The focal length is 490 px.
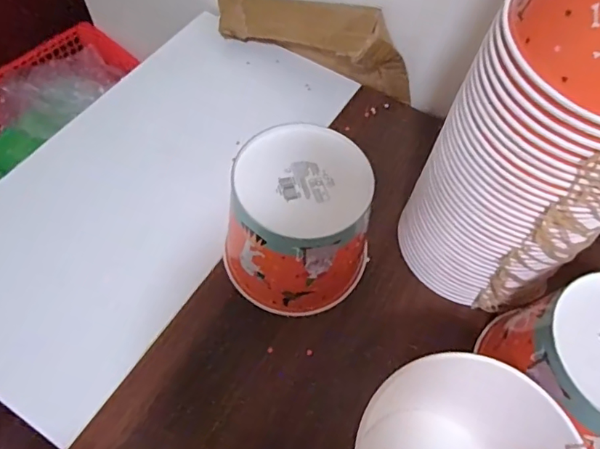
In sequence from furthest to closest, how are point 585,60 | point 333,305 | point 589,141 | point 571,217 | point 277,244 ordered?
1. point 333,305
2. point 277,244
3. point 571,217
4. point 589,141
5. point 585,60

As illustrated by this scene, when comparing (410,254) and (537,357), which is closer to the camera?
(537,357)

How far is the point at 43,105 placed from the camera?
879mm

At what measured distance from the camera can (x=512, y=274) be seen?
0.46 meters

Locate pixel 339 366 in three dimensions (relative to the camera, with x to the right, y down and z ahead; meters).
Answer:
(0.040, 0.142, 0.487)

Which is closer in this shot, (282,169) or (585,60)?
(585,60)

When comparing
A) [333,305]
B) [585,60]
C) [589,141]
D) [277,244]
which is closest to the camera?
[585,60]

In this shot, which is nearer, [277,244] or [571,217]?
[571,217]

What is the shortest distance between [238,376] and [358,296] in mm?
151

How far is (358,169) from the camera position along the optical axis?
1.508 ft

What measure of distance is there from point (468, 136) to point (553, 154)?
96mm

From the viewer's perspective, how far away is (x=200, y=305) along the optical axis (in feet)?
1.68

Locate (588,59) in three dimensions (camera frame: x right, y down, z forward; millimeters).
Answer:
(165, -94, 277)

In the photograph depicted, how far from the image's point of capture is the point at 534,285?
0.49 metres

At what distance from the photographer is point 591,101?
289 mm

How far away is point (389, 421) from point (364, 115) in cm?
40.2

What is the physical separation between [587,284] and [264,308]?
11.74 inches

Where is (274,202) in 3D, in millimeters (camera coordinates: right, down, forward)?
(-23, -20, 443)

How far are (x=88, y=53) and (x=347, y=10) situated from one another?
74.0cm

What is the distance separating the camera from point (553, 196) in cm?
35.8

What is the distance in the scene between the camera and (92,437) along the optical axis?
447 mm

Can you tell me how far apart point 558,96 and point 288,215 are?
0.23m

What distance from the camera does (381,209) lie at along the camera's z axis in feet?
1.95
